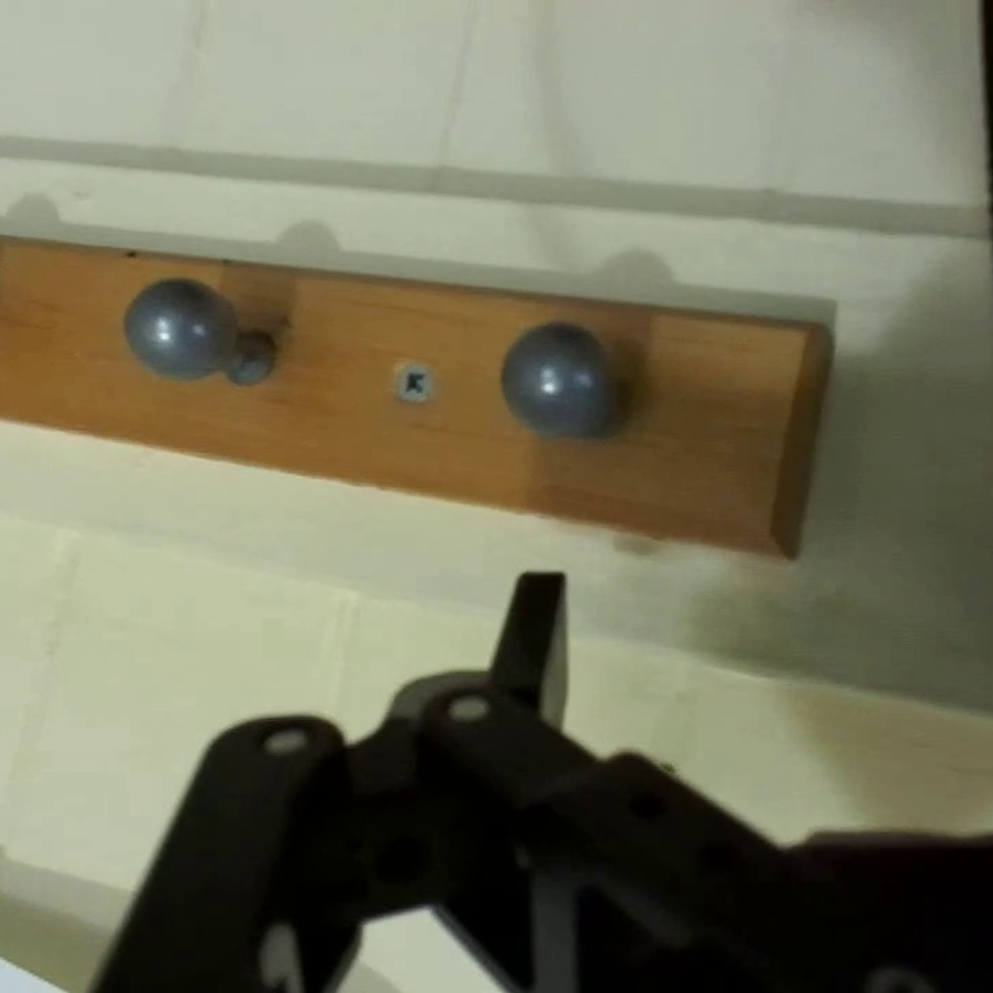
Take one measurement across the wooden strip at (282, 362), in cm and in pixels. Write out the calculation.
Physical size ≈ 4.3 cm
Edge pixels: (270, 467), (293, 271)
Size in the image = √((293 - 270)² + (467 - 271)²) = 197 px
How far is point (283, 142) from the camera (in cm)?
27.1
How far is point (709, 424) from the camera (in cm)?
19.0
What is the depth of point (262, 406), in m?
0.218
